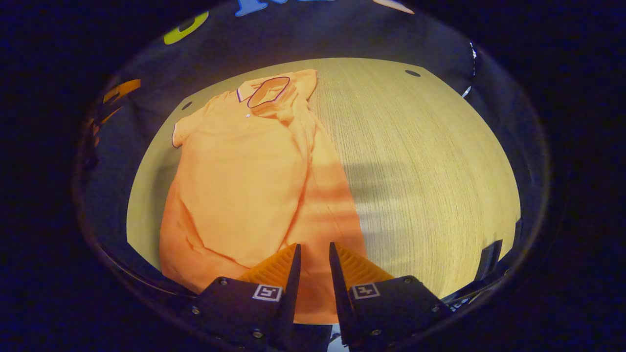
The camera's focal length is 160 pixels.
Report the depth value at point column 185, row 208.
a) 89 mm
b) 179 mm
b
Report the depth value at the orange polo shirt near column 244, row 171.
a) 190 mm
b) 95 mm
a
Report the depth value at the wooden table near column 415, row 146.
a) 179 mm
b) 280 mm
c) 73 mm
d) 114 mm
a
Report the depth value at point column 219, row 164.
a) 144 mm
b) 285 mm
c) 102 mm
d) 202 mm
d
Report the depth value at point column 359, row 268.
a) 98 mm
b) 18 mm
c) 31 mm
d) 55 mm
a
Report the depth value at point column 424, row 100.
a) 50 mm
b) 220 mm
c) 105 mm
b
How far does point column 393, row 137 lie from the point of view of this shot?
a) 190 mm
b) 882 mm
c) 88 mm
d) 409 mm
a
